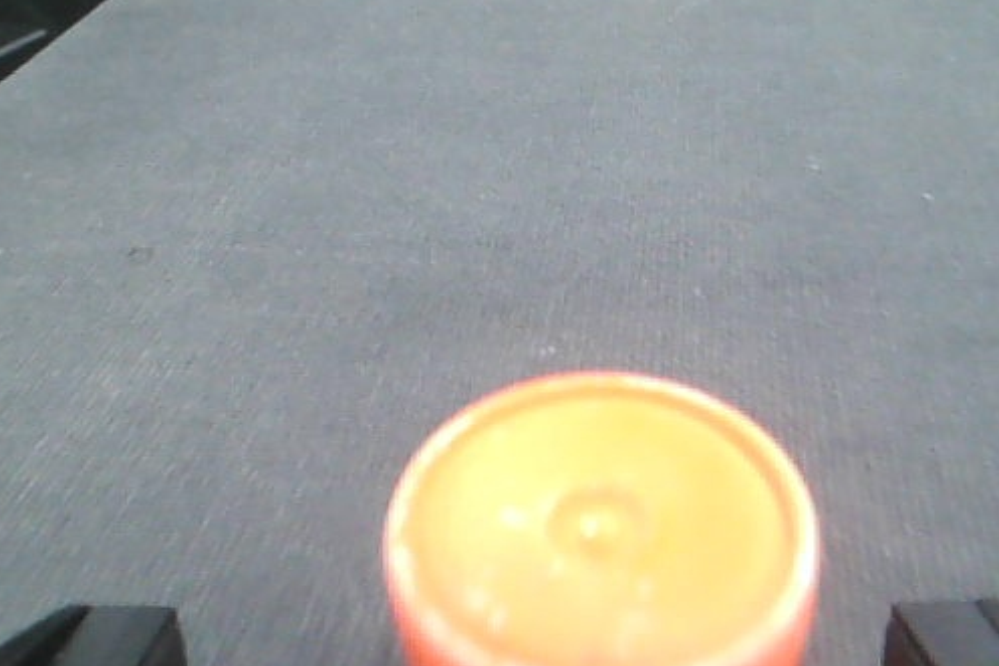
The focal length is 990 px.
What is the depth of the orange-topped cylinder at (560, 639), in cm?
9.1
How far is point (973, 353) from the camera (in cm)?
24.3
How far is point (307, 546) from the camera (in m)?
0.195
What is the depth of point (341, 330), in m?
0.245
